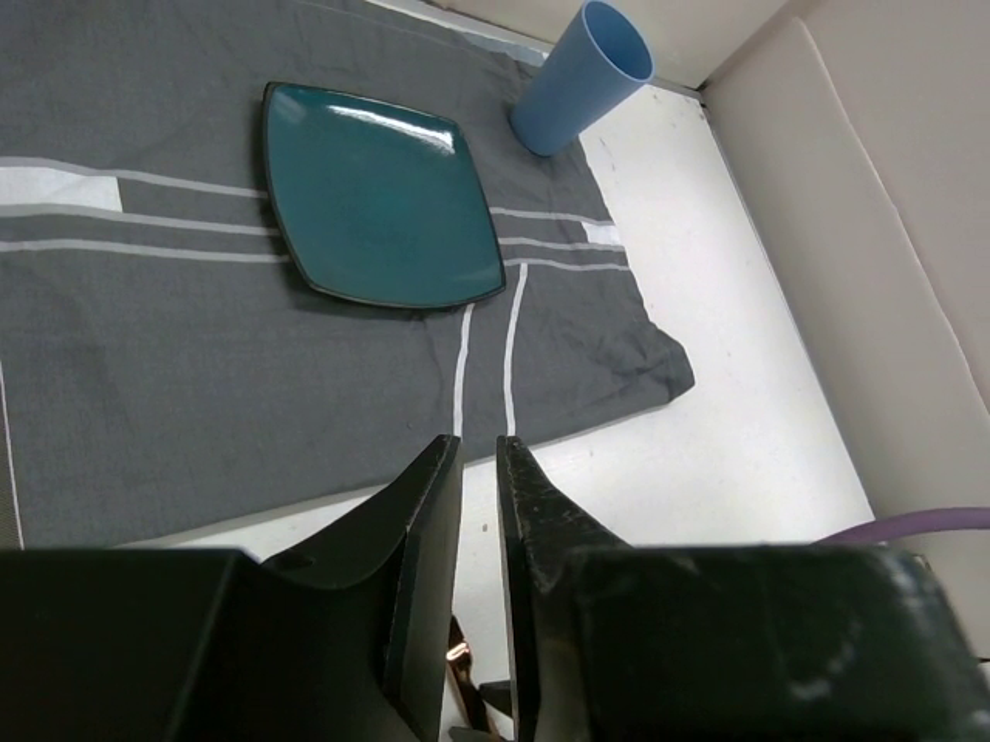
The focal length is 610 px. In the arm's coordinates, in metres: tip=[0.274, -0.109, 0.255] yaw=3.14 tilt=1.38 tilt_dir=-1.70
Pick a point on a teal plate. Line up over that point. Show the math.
Teal plate: at (382, 217)
Where the gripper would land: (253, 571)
Gap right in the image ≈ 0.049 m
Gap up in the image ≈ 0.256 m
Image right, in the arm's axes = (cos(yaw), sin(yaw)) = (cos(3.14), sin(3.14)) = (-1.000, 0.002)
Image up, in the arm's axes = (-sin(yaw), cos(yaw)) = (-0.002, -1.000)
Move = gap right × image right + gap up × image up = 0.049 × (-1.000, 0.002) + 0.256 × (-0.002, -1.000) = (-0.050, -0.256) m
Goal = tip + move = (0.274, -0.109) + (-0.050, -0.256) = (0.224, -0.365) m
Distance to move = √((-0.050)² + (-0.256)²) = 0.261 m
Already lined up (within 0.02 m)? 0.261 ≥ 0.02, so no
